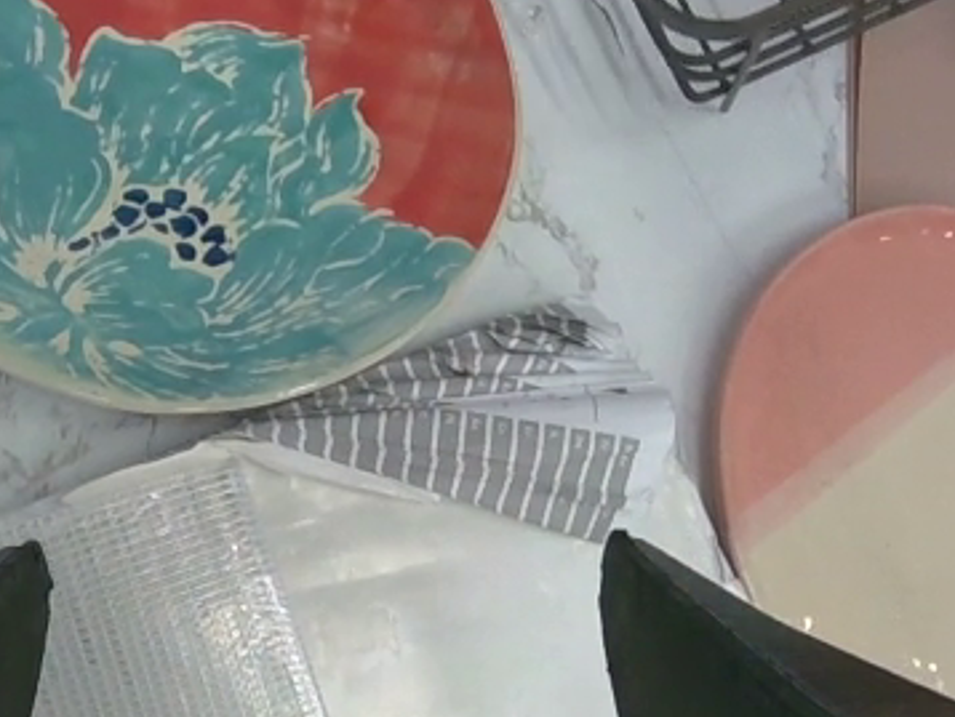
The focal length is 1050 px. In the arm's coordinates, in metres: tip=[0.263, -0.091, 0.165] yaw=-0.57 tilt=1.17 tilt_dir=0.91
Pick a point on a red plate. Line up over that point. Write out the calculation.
Red plate: at (142, 83)
Going straight down, the gripper lands at: (213, 645)
Offset right in the image ≈ -0.027 m
Offset up in the image ≈ 0.169 m
Image right, in the arm's axes = (cos(yaw), sin(yaw)) = (cos(-0.57), sin(-0.57)) = (0.842, -0.540)
Image up, in the arm's axes = (-sin(yaw), cos(yaw)) = (0.540, 0.842)
Move = offset right * image right + offset up * image up = -0.027 * (0.842, -0.540) + 0.169 * (0.540, 0.842) = (0.069, 0.157) m
Goal = tip + move = (0.263, -0.091) + (0.069, 0.157) = (0.332, 0.066) m
Distance to move = sqrt(0.069^2 + 0.157^2) = 0.171 m
Lined up before the move (within 0.02 m)? 0.171 >= 0.02, so no
